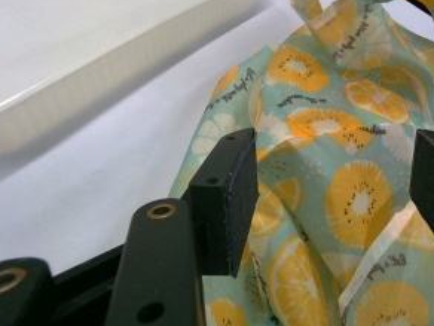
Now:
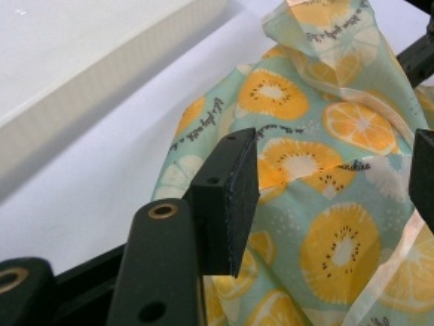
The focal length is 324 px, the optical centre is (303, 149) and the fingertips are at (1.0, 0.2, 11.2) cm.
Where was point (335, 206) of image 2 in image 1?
[355, 161]
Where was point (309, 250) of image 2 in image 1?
[334, 196]
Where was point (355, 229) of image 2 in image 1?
[372, 187]
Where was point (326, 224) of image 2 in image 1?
[347, 175]
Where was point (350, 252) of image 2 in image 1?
[366, 205]
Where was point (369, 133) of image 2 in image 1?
[385, 105]
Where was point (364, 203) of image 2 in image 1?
[380, 164]
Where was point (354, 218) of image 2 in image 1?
[371, 176]
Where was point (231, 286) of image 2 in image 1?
[260, 225]
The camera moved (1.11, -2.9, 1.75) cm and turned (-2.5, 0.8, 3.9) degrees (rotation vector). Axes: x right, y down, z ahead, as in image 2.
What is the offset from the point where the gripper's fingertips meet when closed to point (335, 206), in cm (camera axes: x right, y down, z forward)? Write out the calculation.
Same point in image 1: (355, 161)
Lens distortion: small
With the camera's turn undone = (355, 161) rotated by (2.5, -0.8, -3.9) degrees = (351, 143)
Shift in y = 143 − 206 = -63 px
Pixels from centre = 143 − 149 = -6 px
Depth = (focal length × move down − pixels from centre × move ahead) / shift = (324 × (-2.9) − (-6) × 1.75) / (-63) = (-939.6 − (-10.5)) / (-63) = -929.1 / (-63) = 14.7 cm
Right of the camera = (x − centre x) × depth / focal length = (335 − 303) × 14.7 / 324 = 1.5 cm
Down from the camera = (y − centre y) × depth / focal length = (206 − 149) × 14.7 / 324 = 2.6 cm
From the fingertips = (right, down, depth) − fingertips = (1.5, 2.6, 14.7) − (1.0, 0.2, 11.2) = (0.5, 2.4, 3.5) cm
If I closed now, would that point be between the fingertips? no
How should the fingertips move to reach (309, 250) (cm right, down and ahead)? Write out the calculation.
Same point in image 1: (334, 196)
Lens distortion: small
With the camera's turn undone = (334, 196) rotated by (2.5, -0.8, -3.9) degrees = (332, 180)
Shift in y = 180 − 250 = -70 px
Pixels from centre = 180 − 149 = 31 px
Depth = (focal length × move down − pixels from centre × move ahead) / shift = (324 × (-2.9) − 31 × 1.75) / (-70) = (-939.6 − 54.25) / (-70) = -993.85 / (-70) = 14.2 cm
Right of the camera = (x − centre x) × depth / focal length = (309 − 303) × 14.2 / 324 = 0.3 cm
Down from the camera = (y − centre y) × depth / focal length = (250 − 149) × 14.2 / 324 = 4.4 cm
From the fingertips = (right, down, depth) − fingertips = (0.3, 4.4, 14.2) − (1.0, 0.2, 11.2) = (-0.7, 4.2, 3.0) cm
If I closed now, would that point be between the fingertips? no
